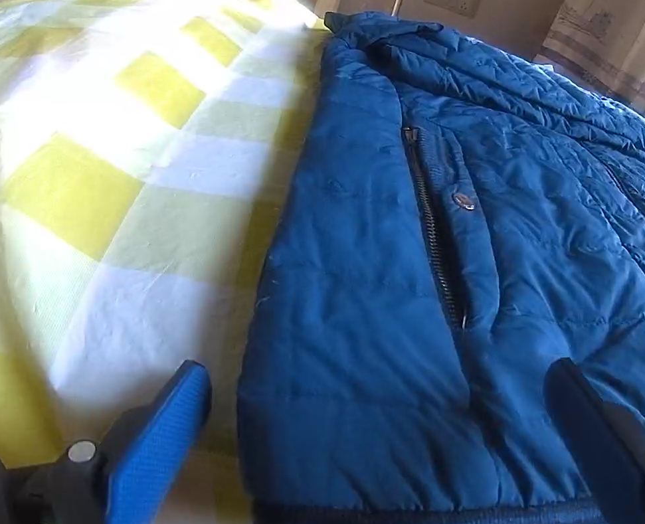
* **bed cover position in the image:** (68, 186)
* **far object the spot at pixel (271, 485) vs the blue padded jacket at (487, 240):** the blue padded jacket at (487, 240)
* **camera-nearest of the spot at pixel (341, 272) and the spot at pixel (123, 121):** the spot at pixel (341, 272)
